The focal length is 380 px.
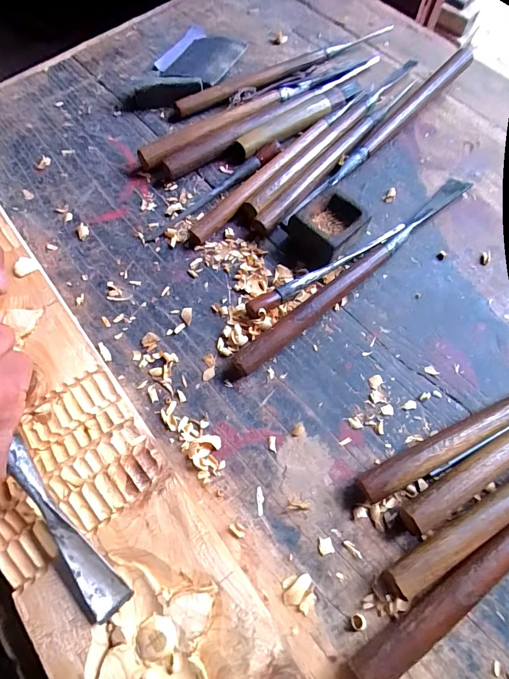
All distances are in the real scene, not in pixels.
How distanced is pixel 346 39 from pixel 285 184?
8.59 inches

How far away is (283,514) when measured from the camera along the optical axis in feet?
0.780

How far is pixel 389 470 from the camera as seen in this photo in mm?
233

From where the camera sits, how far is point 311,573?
22.5cm

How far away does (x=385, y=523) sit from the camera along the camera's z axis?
0.770 ft

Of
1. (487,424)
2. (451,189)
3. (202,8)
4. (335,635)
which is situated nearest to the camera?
(335,635)

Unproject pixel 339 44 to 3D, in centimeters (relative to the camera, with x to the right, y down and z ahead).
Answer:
(9.1, -31.8, 41.1)

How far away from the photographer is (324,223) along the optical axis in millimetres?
309

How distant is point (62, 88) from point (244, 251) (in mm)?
286

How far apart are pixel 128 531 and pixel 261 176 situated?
0.931 ft

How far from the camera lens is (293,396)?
0.269 m

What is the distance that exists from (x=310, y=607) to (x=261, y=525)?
5.0 centimetres

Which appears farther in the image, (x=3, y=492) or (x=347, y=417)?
(x=347, y=417)

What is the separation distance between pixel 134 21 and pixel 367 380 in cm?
47.2

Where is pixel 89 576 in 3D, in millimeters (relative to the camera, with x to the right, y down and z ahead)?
(-83, 120, 193)

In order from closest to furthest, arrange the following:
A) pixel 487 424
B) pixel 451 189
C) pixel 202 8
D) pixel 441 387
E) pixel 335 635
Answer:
1. pixel 335 635
2. pixel 487 424
3. pixel 441 387
4. pixel 451 189
5. pixel 202 8

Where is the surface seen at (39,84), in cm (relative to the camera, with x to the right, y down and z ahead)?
(-22.7, -26.8, 40.2)

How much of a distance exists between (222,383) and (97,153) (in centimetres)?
25.9

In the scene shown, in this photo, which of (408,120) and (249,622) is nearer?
(249,622)

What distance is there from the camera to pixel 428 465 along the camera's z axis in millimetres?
234

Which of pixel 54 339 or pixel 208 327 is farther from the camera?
pixel 208 327

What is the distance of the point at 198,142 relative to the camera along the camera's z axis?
34.5 centimetres

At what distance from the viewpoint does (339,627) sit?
0.705ft
